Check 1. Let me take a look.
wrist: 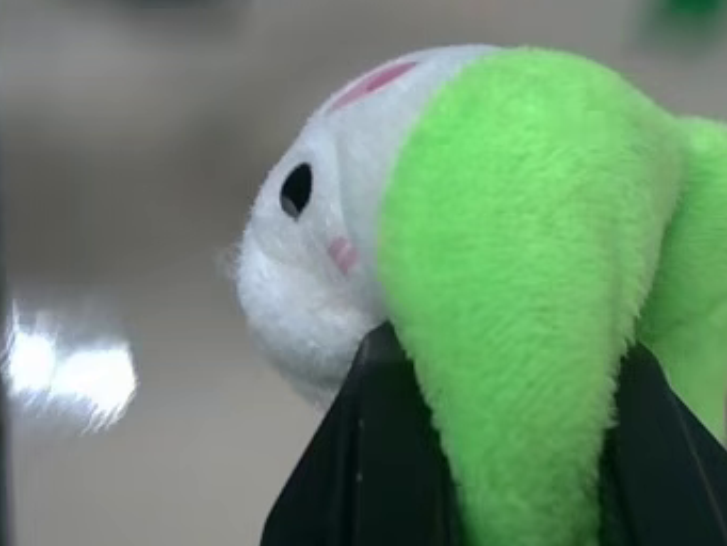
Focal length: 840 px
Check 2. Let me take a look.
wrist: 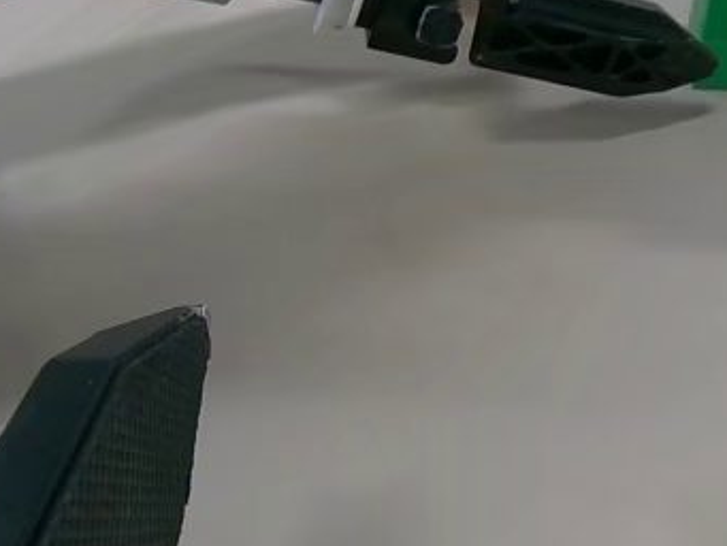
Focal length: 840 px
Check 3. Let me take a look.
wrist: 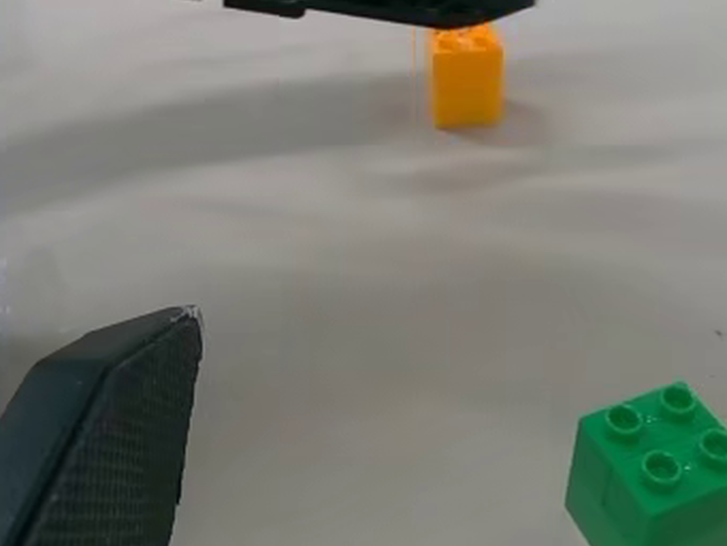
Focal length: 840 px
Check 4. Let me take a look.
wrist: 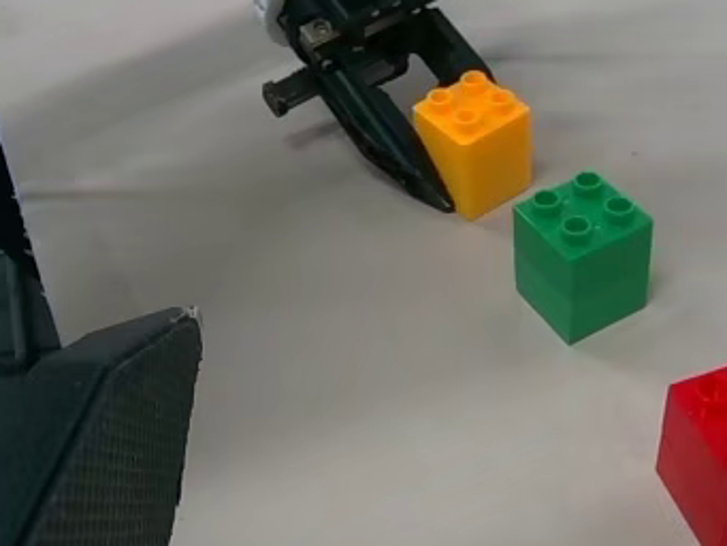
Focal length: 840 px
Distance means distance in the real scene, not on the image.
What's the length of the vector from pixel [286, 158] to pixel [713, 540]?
Estimated: 22cm.
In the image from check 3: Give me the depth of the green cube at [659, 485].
That's 18cm.
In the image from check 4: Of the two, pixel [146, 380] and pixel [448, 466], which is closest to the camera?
Pixel [146, 380] is closest.
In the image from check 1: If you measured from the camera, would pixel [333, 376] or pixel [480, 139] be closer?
Pixel [480, 139].
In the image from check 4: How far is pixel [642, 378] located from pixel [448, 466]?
approx 6cm
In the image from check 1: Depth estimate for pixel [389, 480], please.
I'd say 6cm.
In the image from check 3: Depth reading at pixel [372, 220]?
About 32cm from the camera.
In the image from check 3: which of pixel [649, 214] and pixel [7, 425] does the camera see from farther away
I think pixel [649, 214].
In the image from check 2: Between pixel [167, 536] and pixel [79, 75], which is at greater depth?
It's pixel [79, 75].
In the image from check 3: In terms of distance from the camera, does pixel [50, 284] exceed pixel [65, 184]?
no
